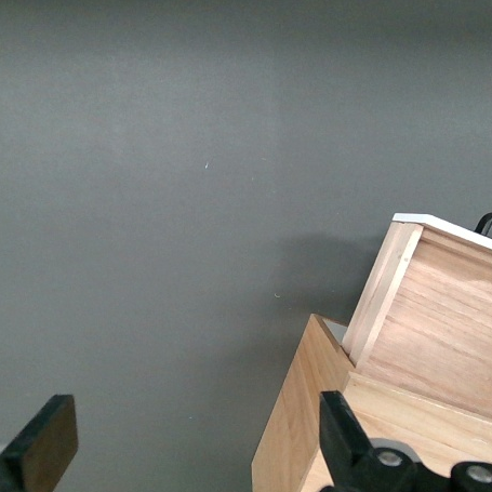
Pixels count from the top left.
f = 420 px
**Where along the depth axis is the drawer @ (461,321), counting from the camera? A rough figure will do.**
Maybe 48 cm.

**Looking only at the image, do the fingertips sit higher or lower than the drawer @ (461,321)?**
The fingertips are lower in the image.

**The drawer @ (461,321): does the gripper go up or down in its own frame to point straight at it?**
Move the gripper down.

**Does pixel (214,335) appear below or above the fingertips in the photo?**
Pixel (214,335) appears above the fingertips in the photo.

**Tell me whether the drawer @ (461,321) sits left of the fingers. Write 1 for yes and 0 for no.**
0

